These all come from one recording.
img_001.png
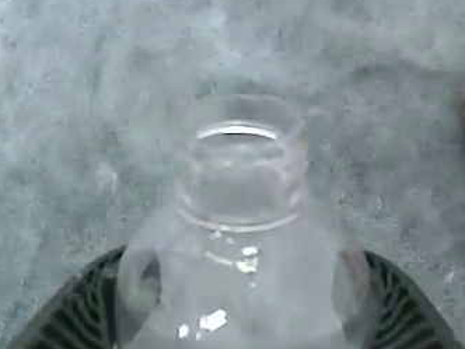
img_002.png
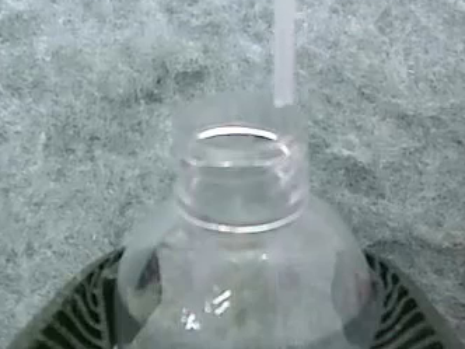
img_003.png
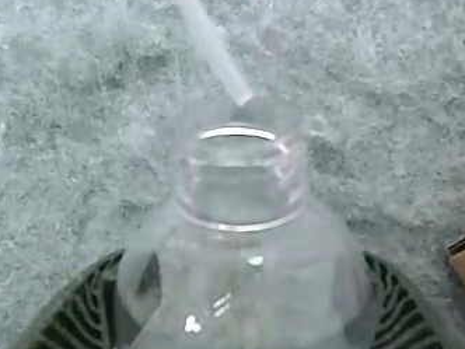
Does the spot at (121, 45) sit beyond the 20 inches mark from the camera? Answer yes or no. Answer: No.
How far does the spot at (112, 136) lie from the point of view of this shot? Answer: 7.5 inches.
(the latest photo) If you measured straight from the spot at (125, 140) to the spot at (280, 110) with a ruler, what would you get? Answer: 2.0 inches.
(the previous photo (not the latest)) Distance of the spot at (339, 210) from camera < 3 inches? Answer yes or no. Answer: No.
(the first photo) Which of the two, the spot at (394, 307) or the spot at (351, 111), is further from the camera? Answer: The spot at (351, 111).
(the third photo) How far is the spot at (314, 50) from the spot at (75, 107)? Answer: 3.1 inches.
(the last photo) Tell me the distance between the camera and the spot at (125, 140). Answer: 7.5 inches.
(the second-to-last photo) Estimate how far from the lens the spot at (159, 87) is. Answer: 7.9 inches.
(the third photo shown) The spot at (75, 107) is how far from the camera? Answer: 7.6 inches.
